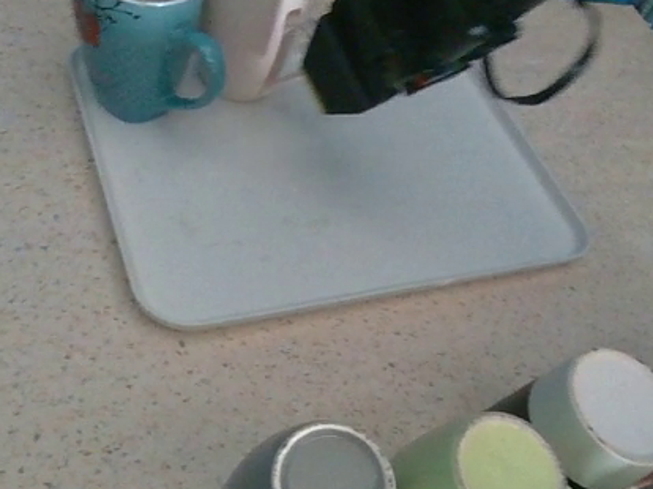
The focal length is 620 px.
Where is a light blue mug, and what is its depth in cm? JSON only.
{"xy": [139, 5], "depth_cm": 35.7}
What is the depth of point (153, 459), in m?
0.332
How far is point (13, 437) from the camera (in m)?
0.316
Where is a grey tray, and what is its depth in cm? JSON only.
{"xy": [268, 209], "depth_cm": 44.4}
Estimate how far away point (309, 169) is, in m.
0.476
